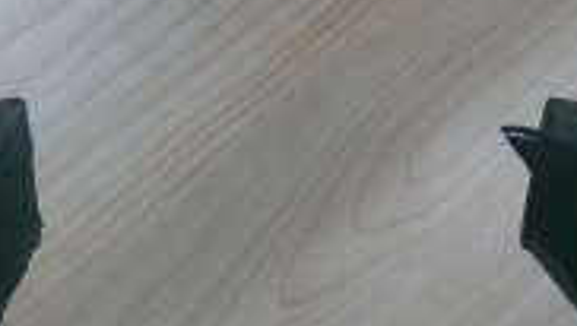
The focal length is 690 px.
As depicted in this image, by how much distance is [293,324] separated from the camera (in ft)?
0.666

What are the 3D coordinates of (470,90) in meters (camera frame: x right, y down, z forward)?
(0.055, -0.022, 0.215)

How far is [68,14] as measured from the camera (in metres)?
0.208

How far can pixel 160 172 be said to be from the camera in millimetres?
205

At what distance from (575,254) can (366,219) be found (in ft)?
0.364

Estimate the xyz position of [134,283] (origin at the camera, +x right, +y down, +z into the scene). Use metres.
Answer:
(-0.046, 0.036, 0.201)

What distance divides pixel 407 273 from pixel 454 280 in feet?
0.046

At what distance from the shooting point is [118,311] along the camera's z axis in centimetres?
19.9

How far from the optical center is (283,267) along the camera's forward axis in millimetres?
205

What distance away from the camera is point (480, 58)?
8.52 inches

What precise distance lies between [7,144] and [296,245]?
0.404 ft

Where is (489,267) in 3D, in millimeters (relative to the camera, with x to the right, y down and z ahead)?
(59, 31, 209)

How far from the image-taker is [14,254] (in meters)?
0.094

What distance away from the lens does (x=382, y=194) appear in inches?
8.24

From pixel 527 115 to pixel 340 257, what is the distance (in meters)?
0.072

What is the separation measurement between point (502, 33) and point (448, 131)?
0.036 m

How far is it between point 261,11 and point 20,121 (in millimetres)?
125

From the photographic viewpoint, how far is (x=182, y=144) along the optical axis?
0.206 m
